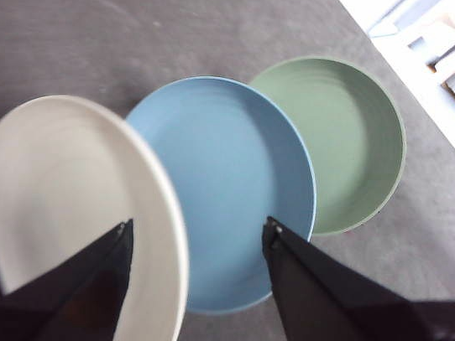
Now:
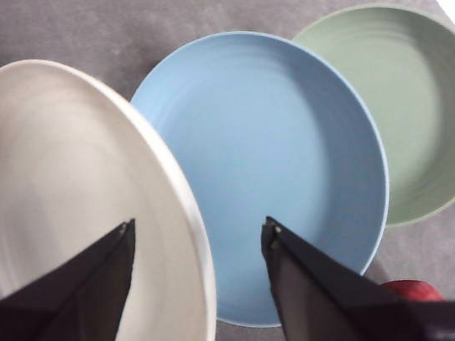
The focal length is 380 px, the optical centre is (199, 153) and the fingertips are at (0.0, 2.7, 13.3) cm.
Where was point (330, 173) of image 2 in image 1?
[276, 187]
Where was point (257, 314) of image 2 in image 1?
[223, 304]
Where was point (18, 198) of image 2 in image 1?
[30, 206]
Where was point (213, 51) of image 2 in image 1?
[187, 91]
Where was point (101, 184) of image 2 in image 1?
[101, 193]
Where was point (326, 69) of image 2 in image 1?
[273, 108]
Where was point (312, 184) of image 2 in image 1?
[264, 197]
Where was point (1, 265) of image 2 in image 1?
[7, 264]
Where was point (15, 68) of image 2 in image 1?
[38, 101]
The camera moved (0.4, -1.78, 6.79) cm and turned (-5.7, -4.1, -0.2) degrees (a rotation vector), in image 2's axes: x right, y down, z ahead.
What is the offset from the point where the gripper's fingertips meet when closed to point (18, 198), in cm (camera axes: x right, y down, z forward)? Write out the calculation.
Same point in image 1: (30, 206)
Lens distortion: small
With the camera's turn undone = (30, 206) rotated by (5.7, 4.1, 0.2) degrees = (63, 166)
Shift in x = 63 − 18 = 45 px
Pixels from centre = 63 − 199 = -136 px
Depth = (focal length × move right − pixels from centre × move ahead) ÷ shift = (380 × 0.4 − (-136) × 6.79) ÷ 45 = (152 − (-923.44)) ÷ 45 = 1075.44 ÷ 45 = 23.9 cm
Right of the camera = (x − centre x) × depth ÷ focal length = (18 − 199) × 23.9 ÷ 380 = -11.4 cm
Down from the camera = (y − centre y) × depth ÷ focal length = (198 − 153) × 23.9 ÷ 380 = 2.8 cm
From the fingertips = (right, down, depth) − fingertips = (-11.4, 2.8, 23.9) − (0.0, 2.7, 13.3) = (-11.4, 0.1, 10.6) cm
Between the fingers? no
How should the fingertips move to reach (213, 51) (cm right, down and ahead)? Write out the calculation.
Same point in image 1: (187, 91)
Lens distortion: small
With the camera's turn undone = (187, 91) rotated by (5.7, 4.1, 0.2) degrees = (215, 51)
Shift in x = 215 − 213 = 2 px, too small to triangulate
Estimated depth ≈ 27.2 cm
Right of the camera = (x − centre x) × depth ÷ focal length = (213 − 199) × 27.2 ÷ 380 = 1.0 cm
Down from the camera = (y − centre y) × depth ÷ focal length = (51 − 153) × 27.2 ÷ 380 = -7.3 cm
From the fingertips = (right, down, depth) − fingertips = (1.0, -7.3, 27.2) − (0.0, 2.7, 13.3) = (1.0, -10.0, 13.9) cm
Between the fingers? no
